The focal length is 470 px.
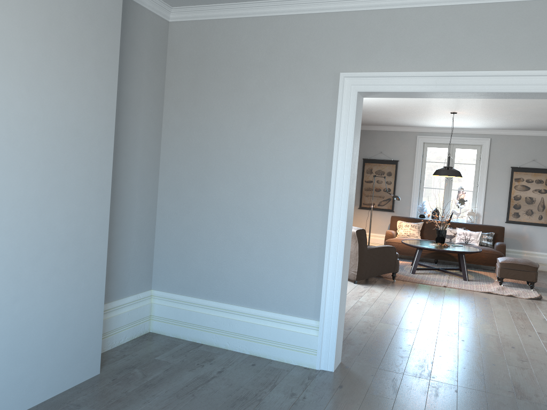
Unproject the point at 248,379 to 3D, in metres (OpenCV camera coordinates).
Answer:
(-0.18, 1.23, 3.27)

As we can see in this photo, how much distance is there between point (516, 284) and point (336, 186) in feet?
18.2

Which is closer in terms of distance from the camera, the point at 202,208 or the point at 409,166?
the point at 202,208

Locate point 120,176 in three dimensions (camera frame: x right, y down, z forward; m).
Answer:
(-1.17, -0.19, 3.61)

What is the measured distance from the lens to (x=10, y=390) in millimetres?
2536

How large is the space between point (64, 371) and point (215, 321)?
1246mm

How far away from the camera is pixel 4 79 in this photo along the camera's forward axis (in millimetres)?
2339

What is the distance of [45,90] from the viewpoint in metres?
2.57

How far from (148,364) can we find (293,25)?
2.72 metres

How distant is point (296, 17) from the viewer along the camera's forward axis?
3591mm

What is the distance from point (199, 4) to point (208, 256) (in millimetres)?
2035

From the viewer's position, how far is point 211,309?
3.88 meters

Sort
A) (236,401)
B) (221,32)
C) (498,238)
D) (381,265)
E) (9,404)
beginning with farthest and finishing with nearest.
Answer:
(498,238) > (381,265) > (221,32) > (236,401) > (9,404)

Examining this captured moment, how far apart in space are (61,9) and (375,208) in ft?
28.6

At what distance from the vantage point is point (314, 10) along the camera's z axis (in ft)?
11.6

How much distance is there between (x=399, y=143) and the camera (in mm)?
10340

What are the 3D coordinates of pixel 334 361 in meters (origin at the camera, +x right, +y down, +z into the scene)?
(0.45, 1.18, 3.51)

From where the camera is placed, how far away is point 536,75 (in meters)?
2.97

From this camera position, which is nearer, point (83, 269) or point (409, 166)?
point (83, 269)

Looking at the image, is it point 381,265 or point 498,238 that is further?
point 498,238

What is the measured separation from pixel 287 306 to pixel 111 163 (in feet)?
5.48

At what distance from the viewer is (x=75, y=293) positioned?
2.91m

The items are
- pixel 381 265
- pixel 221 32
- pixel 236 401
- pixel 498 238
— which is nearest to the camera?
pixel 236 401
